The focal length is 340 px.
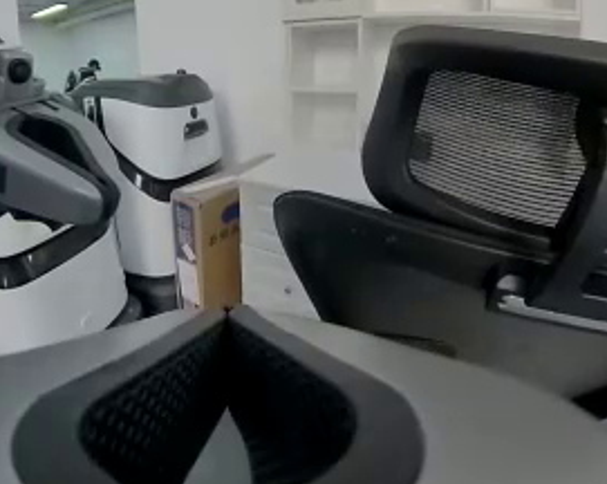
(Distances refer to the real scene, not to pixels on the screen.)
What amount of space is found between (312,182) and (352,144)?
16.24 inches

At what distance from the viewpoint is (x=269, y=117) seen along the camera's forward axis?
4.800ft

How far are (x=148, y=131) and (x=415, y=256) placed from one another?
3.617ft

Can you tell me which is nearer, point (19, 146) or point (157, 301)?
point (19, 146)

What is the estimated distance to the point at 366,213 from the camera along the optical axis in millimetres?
292

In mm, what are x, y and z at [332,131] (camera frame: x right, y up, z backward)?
(125, 434, -1308)

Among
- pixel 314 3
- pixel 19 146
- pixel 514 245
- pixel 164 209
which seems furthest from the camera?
pixel 164 209

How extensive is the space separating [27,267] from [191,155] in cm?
75.0

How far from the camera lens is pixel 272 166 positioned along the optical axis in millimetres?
1107

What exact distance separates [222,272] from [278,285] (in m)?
0.220

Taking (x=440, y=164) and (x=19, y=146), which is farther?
(x=440, y=164)

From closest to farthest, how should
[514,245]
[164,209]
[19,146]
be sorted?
[19,146]
[514,245]
[164,209]

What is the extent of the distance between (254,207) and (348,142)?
51.7 centimetres

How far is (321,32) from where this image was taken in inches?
43.52

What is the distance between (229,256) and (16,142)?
1065mm

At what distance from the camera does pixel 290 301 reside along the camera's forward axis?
3.731 feet

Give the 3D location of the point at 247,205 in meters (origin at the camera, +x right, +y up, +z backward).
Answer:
(-0.170, 0.111, -1.032)

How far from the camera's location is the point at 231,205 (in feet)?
3.668

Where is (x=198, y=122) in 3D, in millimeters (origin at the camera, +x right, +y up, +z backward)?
(-420, 477, -1255)

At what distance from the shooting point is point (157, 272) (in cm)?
130.2

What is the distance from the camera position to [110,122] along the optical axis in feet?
3.465

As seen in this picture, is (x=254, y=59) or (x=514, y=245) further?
(x=254, y=59)

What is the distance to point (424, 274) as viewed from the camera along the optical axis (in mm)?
287
